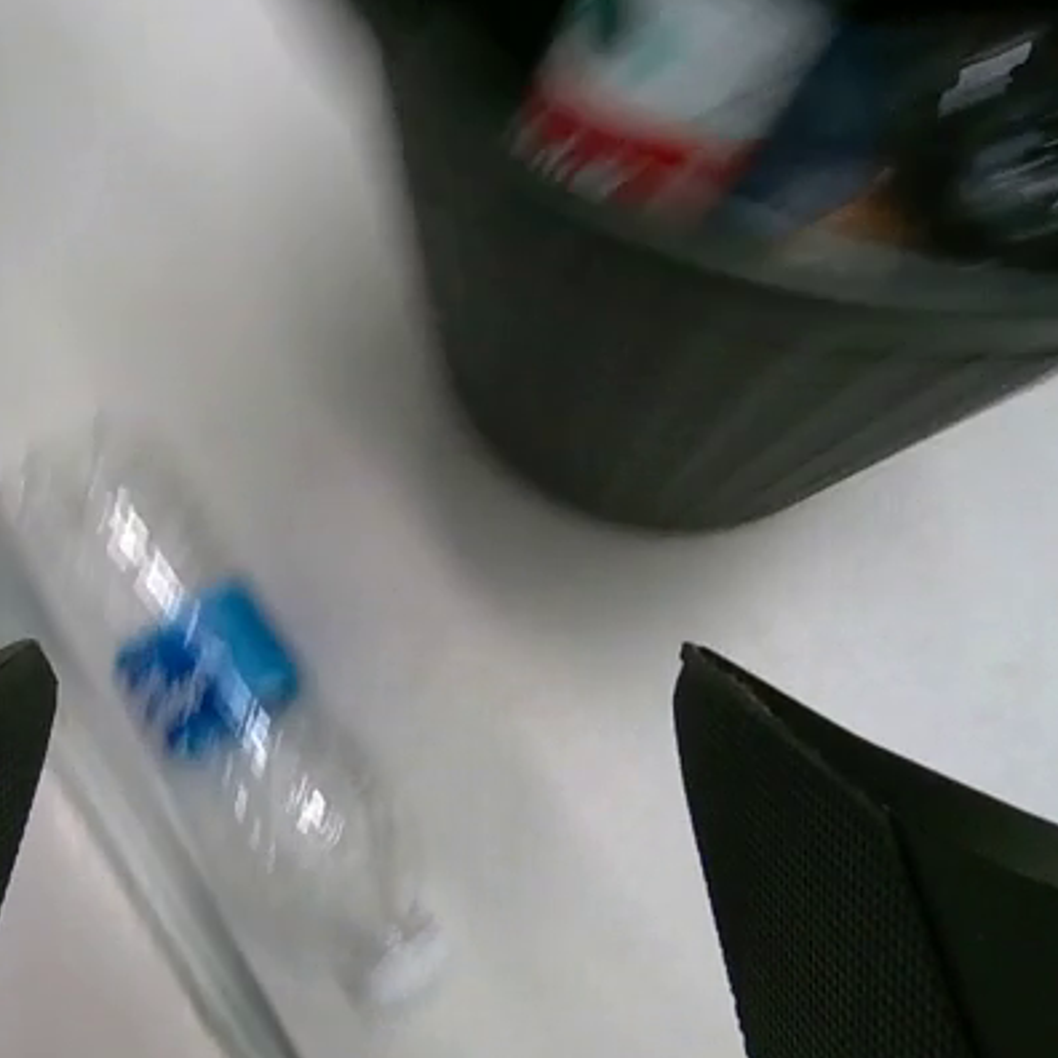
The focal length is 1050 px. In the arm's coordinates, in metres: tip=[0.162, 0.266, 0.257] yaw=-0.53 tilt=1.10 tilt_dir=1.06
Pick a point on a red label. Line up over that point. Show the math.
Red label: at (658, 57)
Where the gripper would land: (422, 735)
Error right in the image ≈ 0.068 m
Error up in the image ≈ 0.170 m
Image right, in the arm's axes = (cos(yaw), sin(yaw)) = (cos(-0.53), sin(-0.53)) = (0.863, -0.506)
Image up, in the arm's axes = (-sin(yaw), cos(yaw)) = (0.506, 0.863)
Move = error right × image right + error up × image up = 0.068 × (0.863, -0.506) + 0.170 × (0.506, 0.863) = (0.145, 0.112) m
Goal = tip + move = (0.162, 0.266) + (0.145, 0.112) = (0.307, 0.378) m
Distance to move = √(0.145² + 0.112²) = 0.183 m
Lined up before the move (within 0.02 m)? 0.183 ≥ 0.02, so no
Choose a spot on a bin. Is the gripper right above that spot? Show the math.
Bin: at (674, 399)
Where the gripper would land: (422, 735)
Error right in the image ≈ 0.060 m
Error up in the image ≈ 0.062 m
Image right, in the arm's axes = (cos(yaw), sin(yaw)) = (cos(-0.53), sin(-0.53)) = (0.863, -0.506)
Image up, in the arm's axes = (-sin(yaw), cos(yaw)) = (0.506, 0.863)
Move = error right × image right + error up × image up = 0.060 × (0.863, -0.506) + 0.062 × (0.506, 0.863) = (0.083, 0.023) m
Goal = tip + move = (0.162, 0.266) + (0.083, 0.023) = (0.245, 0.289) m
Distance to move = √(0.083² + 0.023²) = 0.086 m
Lined up (within 0.02 m)? 0.086 ≥ 0.02, so no
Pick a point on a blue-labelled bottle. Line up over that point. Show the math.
Blue-labelled bottle: at (220, 695)
Where the gripper would land: (422, 735)
Error right in the image ≈ -0.064 m
Error up in the image ≈ 0.010 m
Image right, in the arm's axes = (cos(yaw), sin(yaw)) = (cos(-0.53), sin(-0.53)) = (0.863, -0.506)
Image up, in the arm's axes = (-sin(yaw), cos(yaw)) = (0.506, 0.863)
Move = error right × image right + error up × image up = -0.064 × (0.863, -0.506) + 0.010 × (0.506, 0.863) = (-0.050, 0.041) m
Goal = tip + move = (0.162, 0.266) + (-0.050, 0.041) = (0.112, 0.307) m
Distance to move = √((-0.050)² + 0.041²) = 0.065 m
Lined up before the move (within 0.02 m)? 0.065 ≥ 0.02, so no
